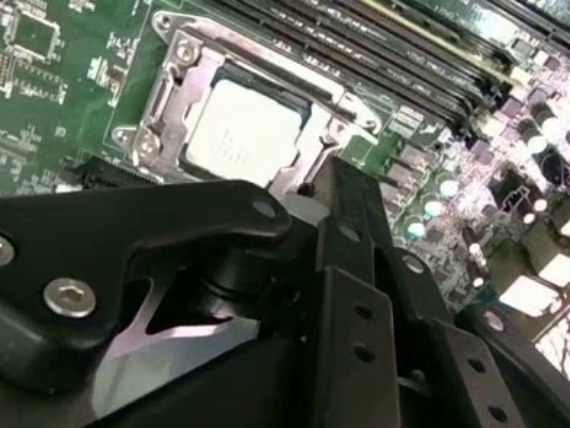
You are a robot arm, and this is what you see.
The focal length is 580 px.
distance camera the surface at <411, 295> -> ~11.5 cm
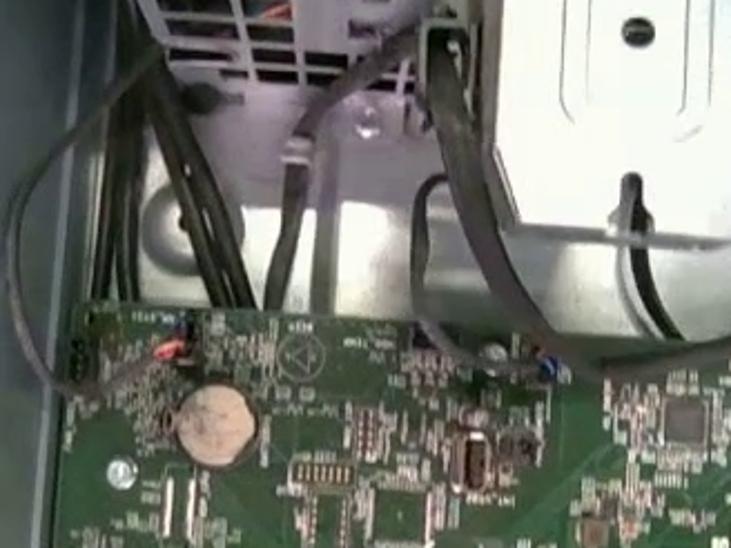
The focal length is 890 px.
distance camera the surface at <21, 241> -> ~20.0 cm
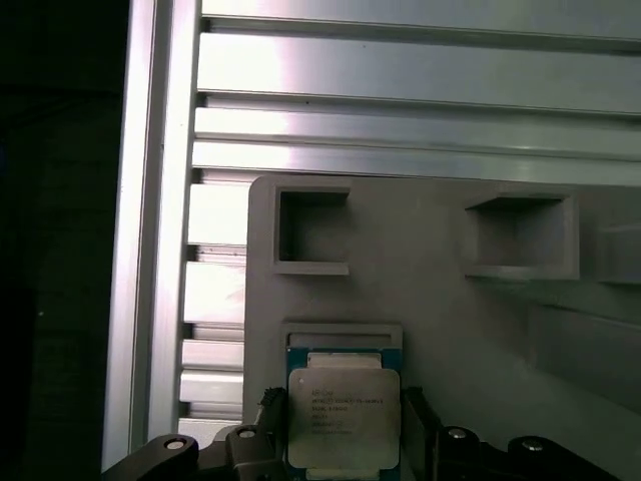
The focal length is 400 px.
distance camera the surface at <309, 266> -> ~15.9 cm
